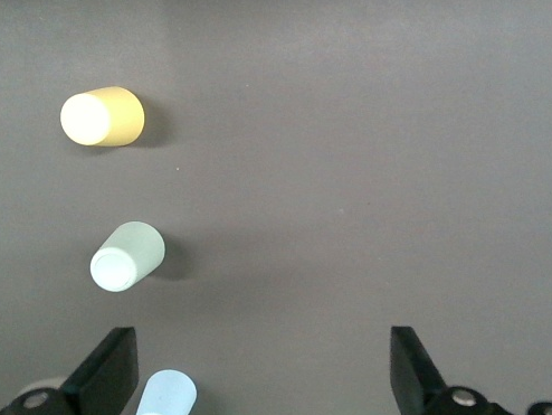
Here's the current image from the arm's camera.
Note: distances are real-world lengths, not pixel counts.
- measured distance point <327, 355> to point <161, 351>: 242 mm
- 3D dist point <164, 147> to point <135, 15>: 165 mm
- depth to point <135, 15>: 524 mm
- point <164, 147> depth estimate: 564 mm
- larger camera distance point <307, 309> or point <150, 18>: point <307, 309>
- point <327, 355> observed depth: 632 mm
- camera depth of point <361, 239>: 587 mm
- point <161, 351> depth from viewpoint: 639 mm
